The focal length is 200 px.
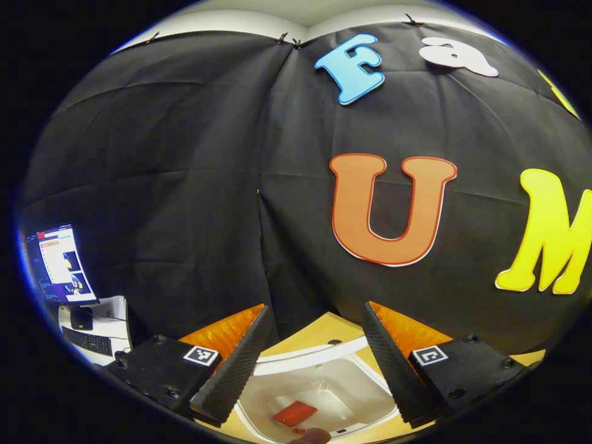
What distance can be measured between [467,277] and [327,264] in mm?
376

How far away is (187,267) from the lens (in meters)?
0.59

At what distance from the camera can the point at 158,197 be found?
518 mm

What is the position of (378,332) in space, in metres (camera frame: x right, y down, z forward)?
(0.048, 0.077, 0.096)

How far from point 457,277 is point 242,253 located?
652 millimetres

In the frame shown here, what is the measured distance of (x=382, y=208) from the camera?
0.43m

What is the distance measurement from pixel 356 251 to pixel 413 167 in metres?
0.27

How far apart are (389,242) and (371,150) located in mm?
262

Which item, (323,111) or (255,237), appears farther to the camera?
(255,237)

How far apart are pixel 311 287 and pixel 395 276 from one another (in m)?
0.30

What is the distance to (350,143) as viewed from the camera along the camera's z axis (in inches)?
18.70

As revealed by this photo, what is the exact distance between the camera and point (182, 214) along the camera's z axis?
0.56 meters

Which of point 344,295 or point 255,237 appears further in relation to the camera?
point 255,237

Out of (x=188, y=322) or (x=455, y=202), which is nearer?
(x=455, y=202)

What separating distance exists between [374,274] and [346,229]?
0.489 ft

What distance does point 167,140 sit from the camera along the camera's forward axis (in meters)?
0.48

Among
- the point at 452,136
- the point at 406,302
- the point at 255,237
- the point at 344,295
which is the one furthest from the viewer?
the point at 255,237

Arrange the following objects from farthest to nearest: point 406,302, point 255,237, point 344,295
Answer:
point 255,237, point 344,295, point 406,302

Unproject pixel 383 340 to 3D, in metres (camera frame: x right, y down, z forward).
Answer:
(0.047, 0.077, 0.085)

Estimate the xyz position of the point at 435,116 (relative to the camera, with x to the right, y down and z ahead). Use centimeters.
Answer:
(31.6, -29.0, 31.4)

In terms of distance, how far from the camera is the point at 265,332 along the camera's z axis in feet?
0.40

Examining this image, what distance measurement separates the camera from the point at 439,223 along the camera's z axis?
0.34m

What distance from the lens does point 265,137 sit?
2.058ft
